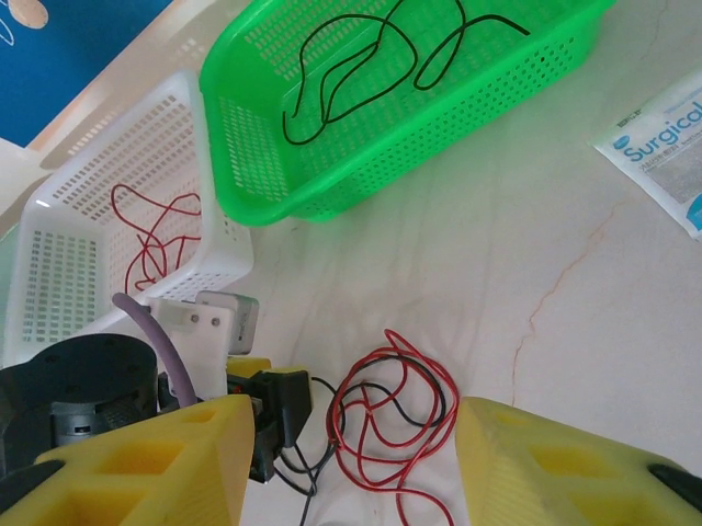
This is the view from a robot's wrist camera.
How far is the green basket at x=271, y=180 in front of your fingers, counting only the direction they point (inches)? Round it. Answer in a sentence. The axial distance from the jaws to the green basket at x=271, y=180 is 15 inches.
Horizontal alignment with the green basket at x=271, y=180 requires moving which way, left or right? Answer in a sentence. Measured against the claw, the green basket at x=271, y=180 lies left.
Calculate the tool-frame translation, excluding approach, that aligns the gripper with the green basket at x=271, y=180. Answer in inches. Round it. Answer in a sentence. Aligning the claw with the green basket at x=271, y=180 in the gripper frame takes 3 inches to the left and 2 inches down.
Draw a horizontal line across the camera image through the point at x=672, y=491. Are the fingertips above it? Yes.
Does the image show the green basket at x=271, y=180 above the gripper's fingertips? Yes.
